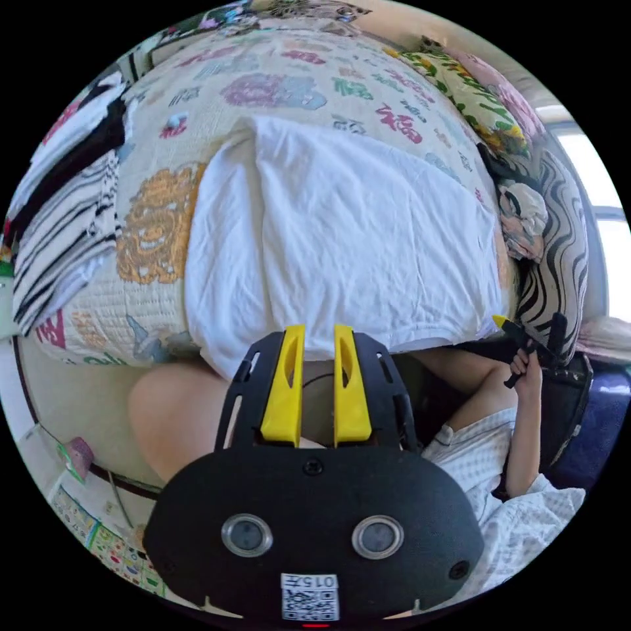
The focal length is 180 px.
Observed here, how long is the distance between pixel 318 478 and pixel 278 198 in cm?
21.4

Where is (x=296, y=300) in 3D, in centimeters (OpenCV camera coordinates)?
(-2.0, -2.1, 17.4)

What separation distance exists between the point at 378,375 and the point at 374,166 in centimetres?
25.4

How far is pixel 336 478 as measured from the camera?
4.2 cm

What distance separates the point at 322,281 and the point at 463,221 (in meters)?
0.31

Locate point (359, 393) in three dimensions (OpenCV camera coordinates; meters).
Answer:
(0.018, 0.030, 0.074)

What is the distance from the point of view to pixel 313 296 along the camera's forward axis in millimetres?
179

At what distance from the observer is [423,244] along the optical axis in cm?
21.6

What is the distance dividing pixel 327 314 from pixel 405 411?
0.434ft

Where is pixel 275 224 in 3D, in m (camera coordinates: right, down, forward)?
(-0.041, -0.096, 0.163)

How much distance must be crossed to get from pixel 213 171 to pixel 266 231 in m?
0.10

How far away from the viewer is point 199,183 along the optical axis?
0.14m

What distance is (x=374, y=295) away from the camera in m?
0.20

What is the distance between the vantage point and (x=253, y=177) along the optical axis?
0.15m

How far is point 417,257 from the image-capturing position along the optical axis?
215 millimetres

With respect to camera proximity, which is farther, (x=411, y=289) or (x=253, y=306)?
(x=411, y=289)

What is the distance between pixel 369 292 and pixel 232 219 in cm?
16.3

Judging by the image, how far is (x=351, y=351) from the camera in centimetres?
9.4

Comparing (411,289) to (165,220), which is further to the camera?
(411,289)

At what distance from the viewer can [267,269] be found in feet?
0.54

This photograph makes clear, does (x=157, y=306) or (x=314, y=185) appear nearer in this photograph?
(x=157, y=306)
